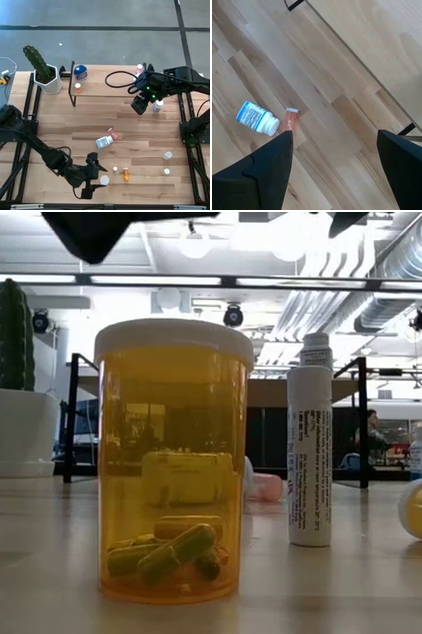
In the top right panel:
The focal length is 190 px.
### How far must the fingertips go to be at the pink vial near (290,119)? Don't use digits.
Thirty-two centimetres

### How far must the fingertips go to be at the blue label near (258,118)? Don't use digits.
Thirty-two centimetres

